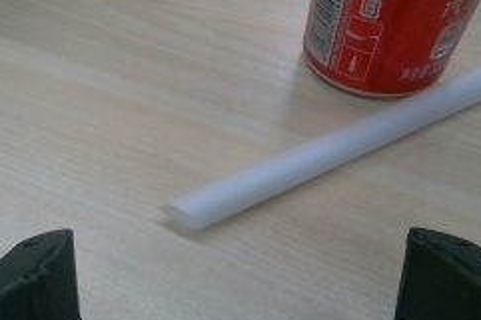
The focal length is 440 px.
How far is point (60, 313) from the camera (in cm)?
8.5
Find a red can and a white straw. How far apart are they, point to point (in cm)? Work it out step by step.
Red can: pixel (386, 25), depth ≈ 14.3 cm
White straw: pixel (252, 185), depth ≈ 13.7 cm
Gap across the image ≈ 7.0 cm
Depth gap = 14.3 − 13.7 = 0.6 cm
Total distance = √(gap across the image² + depth gap²) = √(7.0² + 0.6²) = 7.0 cm
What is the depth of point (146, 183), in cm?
14.9
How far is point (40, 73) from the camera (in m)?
0.183
